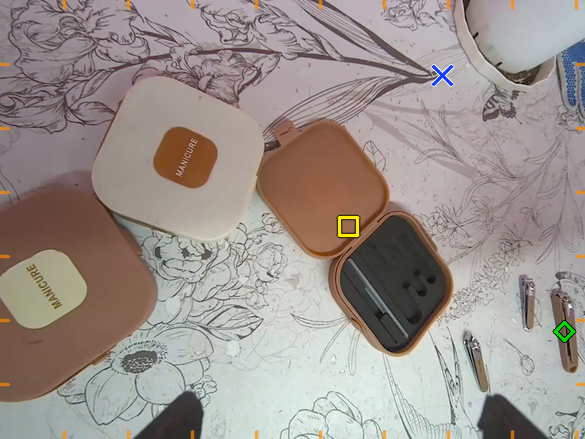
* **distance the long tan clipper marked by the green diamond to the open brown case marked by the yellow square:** 29 centimetres.
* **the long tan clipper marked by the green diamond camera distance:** 35 centimetres.
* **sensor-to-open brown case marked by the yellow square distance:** 32 centimetres.
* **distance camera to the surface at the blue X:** 38 centimetres.
